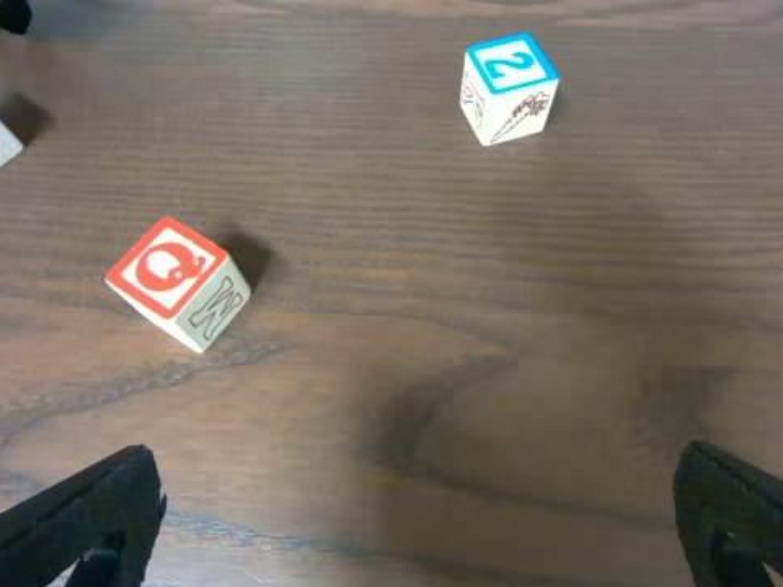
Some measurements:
is the block at pixel (x=509, y=79) over 7 cm wide
Return JSON.
=> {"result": false}
